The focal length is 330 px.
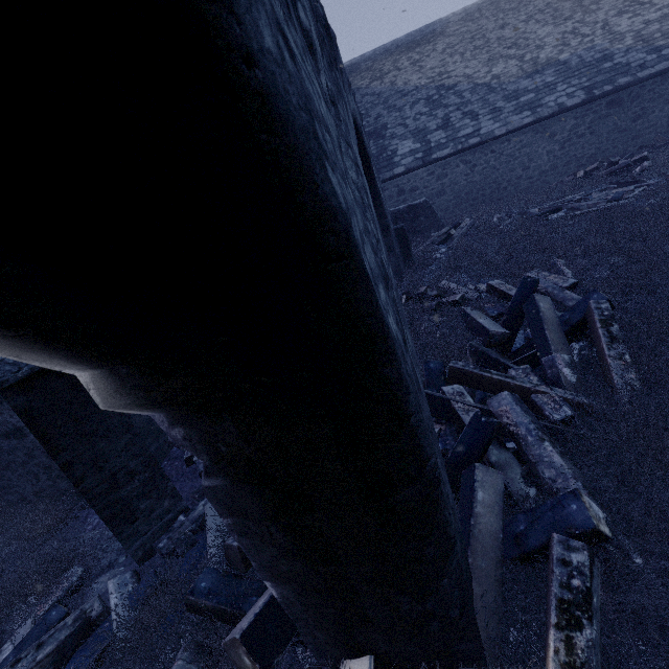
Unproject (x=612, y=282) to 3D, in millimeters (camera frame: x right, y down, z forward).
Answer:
(3811, -711, 4594)

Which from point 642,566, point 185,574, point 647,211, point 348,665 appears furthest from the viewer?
point 647,211

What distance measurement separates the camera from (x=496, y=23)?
51.7 feet

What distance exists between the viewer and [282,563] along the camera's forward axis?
4.67 feet

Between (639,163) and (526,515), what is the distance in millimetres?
14140

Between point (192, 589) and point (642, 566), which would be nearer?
point (642, 566)

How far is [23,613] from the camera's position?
286 centimetres

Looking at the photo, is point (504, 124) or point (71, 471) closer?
point (71, 471)

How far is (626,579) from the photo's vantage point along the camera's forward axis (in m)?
1.74

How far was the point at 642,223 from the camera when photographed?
591 centimetres

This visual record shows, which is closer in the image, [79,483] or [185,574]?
[185,574]

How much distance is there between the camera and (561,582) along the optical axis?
61.6 inches

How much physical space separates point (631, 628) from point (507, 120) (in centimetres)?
1616

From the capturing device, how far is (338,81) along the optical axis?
3.41 metres

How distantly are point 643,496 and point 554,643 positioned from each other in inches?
44.2

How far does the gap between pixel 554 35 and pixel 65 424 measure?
69.4 ft

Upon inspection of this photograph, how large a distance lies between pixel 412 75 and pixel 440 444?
61.5 feet

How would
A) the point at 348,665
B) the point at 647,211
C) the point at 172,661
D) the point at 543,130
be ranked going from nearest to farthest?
the point at 348,665 → the point at 172,661 → the point at 647,211 → the point at 543,130

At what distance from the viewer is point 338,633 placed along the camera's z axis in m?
1.56

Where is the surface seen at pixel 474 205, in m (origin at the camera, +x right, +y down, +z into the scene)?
(5.95, -5.51, 14.27)

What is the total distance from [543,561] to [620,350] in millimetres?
2187

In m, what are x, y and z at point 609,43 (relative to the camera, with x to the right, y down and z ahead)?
(10.86, -11.48, 13.19)

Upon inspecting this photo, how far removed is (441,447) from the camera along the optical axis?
2893mm
